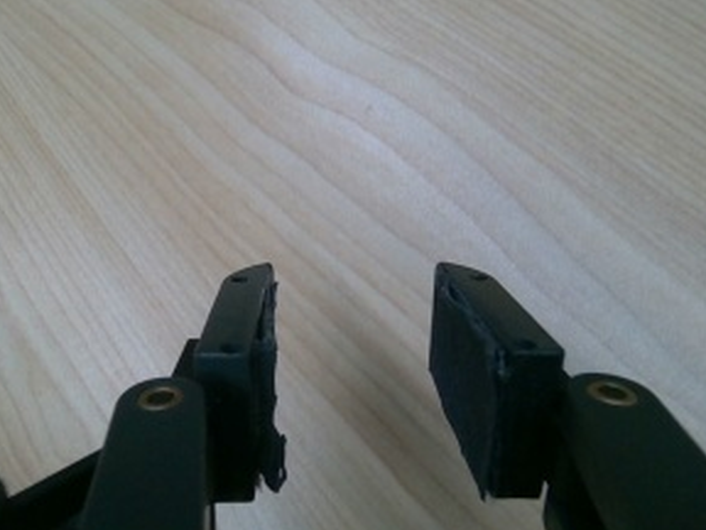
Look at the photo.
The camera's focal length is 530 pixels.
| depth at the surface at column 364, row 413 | 133 mm |
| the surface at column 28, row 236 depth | 153 mm |
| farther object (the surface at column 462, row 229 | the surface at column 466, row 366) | The surface at column 462, row 229 |
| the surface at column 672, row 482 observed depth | 57 mm |
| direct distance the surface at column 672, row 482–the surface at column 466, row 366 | 32 mm |
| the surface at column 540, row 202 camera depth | 148 mm |
